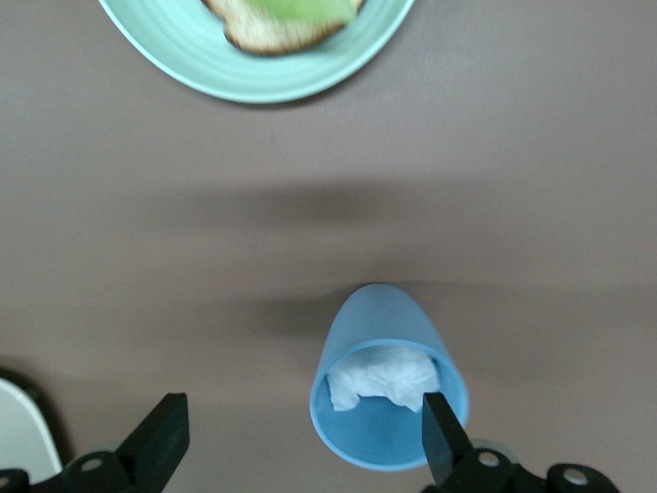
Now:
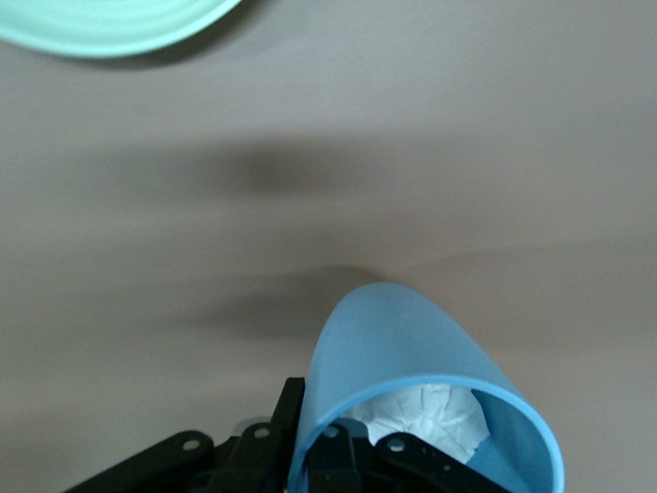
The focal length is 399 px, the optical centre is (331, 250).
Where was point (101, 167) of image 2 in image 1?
[239, 180]
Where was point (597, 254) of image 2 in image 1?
[641, 272]
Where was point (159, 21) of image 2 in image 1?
[300, 77]
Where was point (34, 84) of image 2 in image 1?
[202, 119]
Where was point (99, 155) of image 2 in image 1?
[238, 171]
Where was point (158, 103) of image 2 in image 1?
[287, 134]
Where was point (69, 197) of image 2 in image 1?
[212, 202]
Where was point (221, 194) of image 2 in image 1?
[325, 205]
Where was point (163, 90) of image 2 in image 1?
[292, 125]
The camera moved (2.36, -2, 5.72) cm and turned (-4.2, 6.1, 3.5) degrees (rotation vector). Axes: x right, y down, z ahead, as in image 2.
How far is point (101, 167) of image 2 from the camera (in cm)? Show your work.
Match in image 1: (239, 180)
Lens distortion: small
Without the rotation = (239, 180) rotated by (4.2, -6.1, -3.5) degrees = (186, 154)
Shift in x = 186 - 101 = 85 px
Pixels from centre = 186 - 331 = -145 px
Depth = (focal length × move right - pixels from centre × move ahead) / shift = (399 × 2.36 - (-145) × 5.72) / 85 = (941.64 - (-829.4)) / 85 = 1771.04 / 85 = 20.8 cm
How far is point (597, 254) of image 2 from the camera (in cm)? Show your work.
Match in image 1: (641, 272)
Lens distortion: small
Without the rotation = (641, 272) rotated by (4.2, -6.1, -3.5) degrees = (578, 226)
Shift in y = 226 - 254 = -28 px
Pixels from centre = 226 - 250 = -24 px
Depth = (focal length × move down - pixels from centre × move ahead) / shift = (399 × (-2) - (-24) × 5.72) / (-28) = (-798 - (-137.28)) / (-28) = -660.72 / (-28) = 23.6 cm
